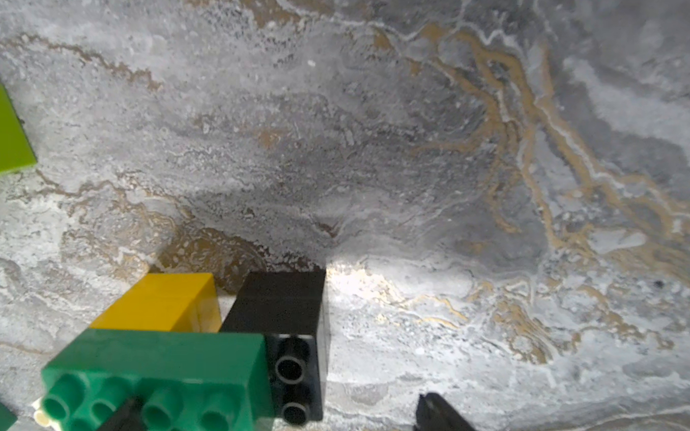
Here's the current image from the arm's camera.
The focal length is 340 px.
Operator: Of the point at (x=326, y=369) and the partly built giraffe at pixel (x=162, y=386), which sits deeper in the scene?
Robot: the point at (x=326, y=369)
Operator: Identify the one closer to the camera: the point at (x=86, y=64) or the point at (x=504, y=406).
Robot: the point at (x=86, y=64)
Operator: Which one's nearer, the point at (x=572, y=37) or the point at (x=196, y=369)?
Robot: the point at (x=196, y=369)
